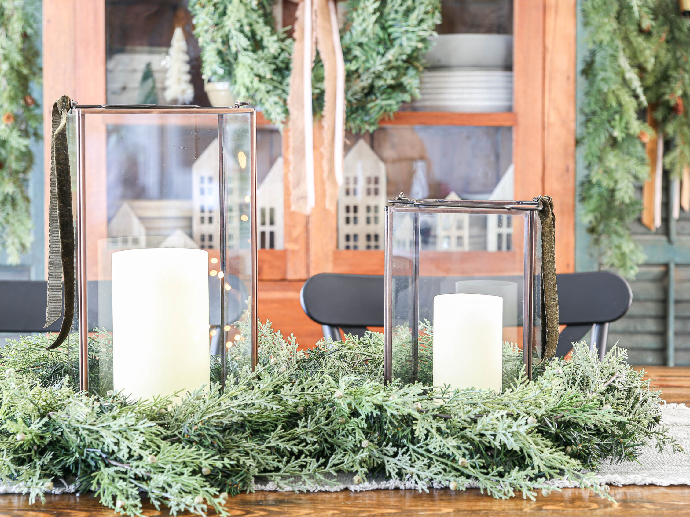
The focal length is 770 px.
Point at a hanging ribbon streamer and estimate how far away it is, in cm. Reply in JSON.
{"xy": [60, 227], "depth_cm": 78.3}
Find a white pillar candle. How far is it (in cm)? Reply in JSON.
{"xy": [159, 320], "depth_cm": 78.9}
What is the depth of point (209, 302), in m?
0.84
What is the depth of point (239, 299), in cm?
84.5
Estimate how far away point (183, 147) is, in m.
0.82
